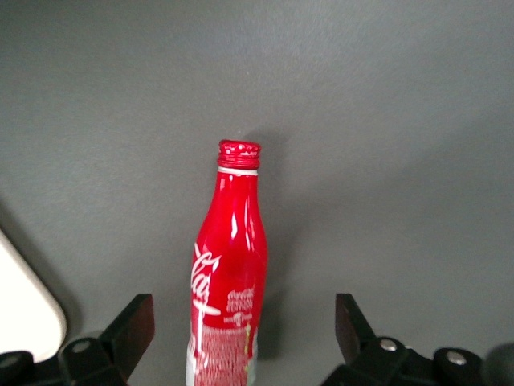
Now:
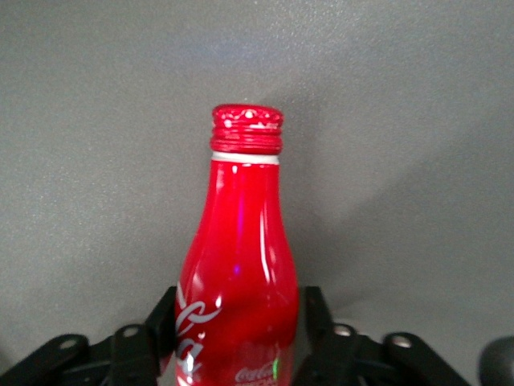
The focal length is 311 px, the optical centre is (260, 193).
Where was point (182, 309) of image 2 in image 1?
[198, 257]
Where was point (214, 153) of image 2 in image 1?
[219, 168]
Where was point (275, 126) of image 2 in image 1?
[255, 153]
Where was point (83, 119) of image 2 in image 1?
[134, 141]
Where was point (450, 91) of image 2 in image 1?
[368, 131]
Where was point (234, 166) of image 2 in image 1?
[231, 175]
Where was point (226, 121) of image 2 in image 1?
[227, 150]
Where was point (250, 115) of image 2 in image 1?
[240, 147]
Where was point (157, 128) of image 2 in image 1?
[181, 148]
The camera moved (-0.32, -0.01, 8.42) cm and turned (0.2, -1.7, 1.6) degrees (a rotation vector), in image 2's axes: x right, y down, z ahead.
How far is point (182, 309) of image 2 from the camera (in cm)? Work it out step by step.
Same point in image 1: (198, 257)
Lens distortion: small
With the camera's turn undone = (198, 257) rotated by (-0.2, 1.7, -1.6) degrees = (209, 259)
Parallax in y = 259 - 309 = -50 px
Pixels from centre = 259 - 193 = 66 px
Depth = (focal length * move down - pixels from centre * move ahead) / parallax = (311 * (-0.01) - 66 * 8.42) / (-50) = (-3.11 - 555.72) / (-50) = -558.83 / (-50) = 11.2 cm
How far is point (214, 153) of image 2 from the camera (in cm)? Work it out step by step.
Same point in image 1: (219, 168)
Lens distortion: small
With the camera's turn undone = (219, 168) rotated by (-0.2, 1.7, -1.6) degrees = (228, 170)
Parallax in y = 170 - 153 = 17 px
Pixels from centre = 170 - 193 = -23 px
Depth = (focal length * move down - pixels from centre * move ahead) / parallax = (311 * (-0.01) - (-23) * 8.42) / 17 = (-3.11 - (-193.66)) / 17 = 190.55 / 17 = 11.2 cm
